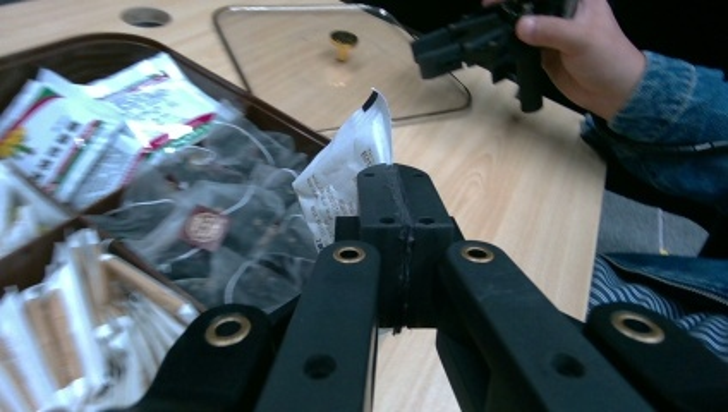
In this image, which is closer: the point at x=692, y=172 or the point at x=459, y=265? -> The point at x=459, y=265
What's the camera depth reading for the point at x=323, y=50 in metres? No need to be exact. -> Approximately 0.45 m
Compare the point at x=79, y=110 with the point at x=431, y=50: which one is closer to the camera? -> The point at x=79, y=110
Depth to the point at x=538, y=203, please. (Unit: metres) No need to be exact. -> Approximately 0.35 m
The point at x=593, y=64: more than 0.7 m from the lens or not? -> Nope
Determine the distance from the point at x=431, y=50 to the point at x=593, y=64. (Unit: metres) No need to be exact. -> Approximately 0.15 m
